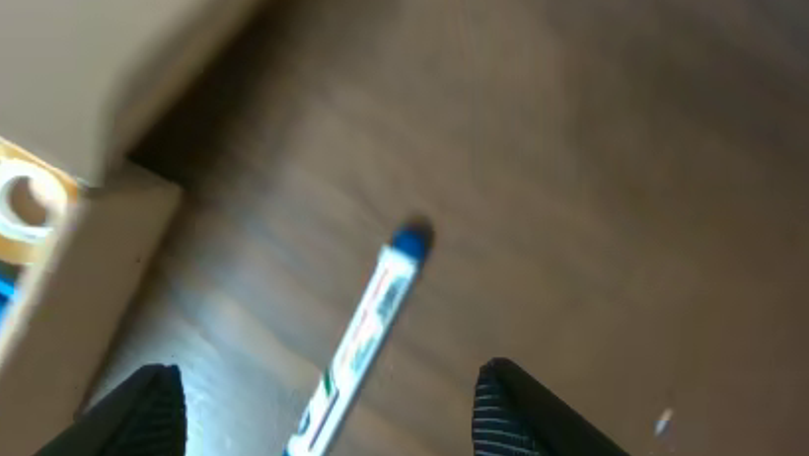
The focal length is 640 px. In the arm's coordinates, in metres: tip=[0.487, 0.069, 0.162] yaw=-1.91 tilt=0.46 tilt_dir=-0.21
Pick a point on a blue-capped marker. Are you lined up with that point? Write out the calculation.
Blue-capped marker: pixel (401, 257)
Spot straight below the gripper: (352, 269)
Error right in the image ≈ 0.020 m
Error up in the image ≈ 0.007 m
Image right, in the arm's axes = (cos(yaw), sin(yaw)) = (cos(-1.91), sin(-1.91)) = (-0.333, -0.943)
Image up, in the arm's axes = (-sin(yaw), cos(yaw)) = (0.943, -0.333)
Move = error right · image right + error up · image up = 0.020 · (-0.333, -0.943) + 0.007 · (0.943, -0.333) = (0.000, -0.021) m
Target = tip + move = (0.487, 0.069) + (0.000, -0.021) = (0.487, 0.048) m
Length of the move = √(0.000² + (-0.021)²) = 0.021 m
Lined up (within 0.02 m)? 0.021 ≥ 0.02, so no
